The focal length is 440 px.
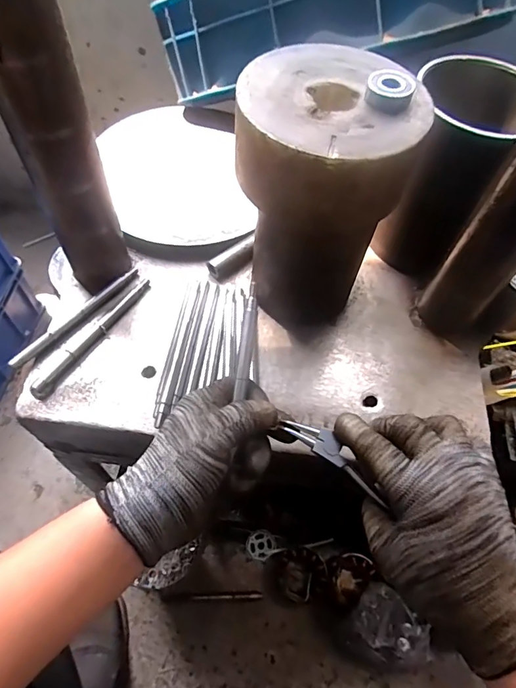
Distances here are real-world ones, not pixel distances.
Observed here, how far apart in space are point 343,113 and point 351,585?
72.3cm

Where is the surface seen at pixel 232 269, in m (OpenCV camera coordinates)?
(-0.030, -0.086, 0.506)

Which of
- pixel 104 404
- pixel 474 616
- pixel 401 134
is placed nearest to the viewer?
pixel 474 616

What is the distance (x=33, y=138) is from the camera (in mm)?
338

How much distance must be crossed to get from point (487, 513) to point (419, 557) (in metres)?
0.051

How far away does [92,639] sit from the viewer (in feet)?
2.122

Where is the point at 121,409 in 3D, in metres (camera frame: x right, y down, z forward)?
(-0.132, 0.064, 0.425)

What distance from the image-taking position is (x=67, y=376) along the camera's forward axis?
438 millimetres

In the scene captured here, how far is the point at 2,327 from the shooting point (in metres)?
0.839

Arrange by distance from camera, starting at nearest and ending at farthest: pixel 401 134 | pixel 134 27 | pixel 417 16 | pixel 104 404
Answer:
1. pixel 401 134
2. pixel 104 404
3. pixel 417 16
4. pixel 134 27

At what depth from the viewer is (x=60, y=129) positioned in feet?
1.129

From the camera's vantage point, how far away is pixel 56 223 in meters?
0.425

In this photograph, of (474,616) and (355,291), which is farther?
(355,291)

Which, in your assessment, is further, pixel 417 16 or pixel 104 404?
pixel 417 16

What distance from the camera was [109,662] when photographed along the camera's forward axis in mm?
641

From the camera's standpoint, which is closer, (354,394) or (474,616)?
(474,616)

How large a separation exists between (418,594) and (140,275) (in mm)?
399

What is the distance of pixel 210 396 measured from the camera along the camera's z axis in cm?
34.7

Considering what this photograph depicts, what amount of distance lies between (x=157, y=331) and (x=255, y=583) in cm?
51.1

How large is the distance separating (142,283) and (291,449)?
24.6cm

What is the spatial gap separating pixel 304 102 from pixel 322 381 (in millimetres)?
253

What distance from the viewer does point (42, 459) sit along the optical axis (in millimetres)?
827

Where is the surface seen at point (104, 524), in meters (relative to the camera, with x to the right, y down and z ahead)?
(-0.099, 0.117, 0.285)
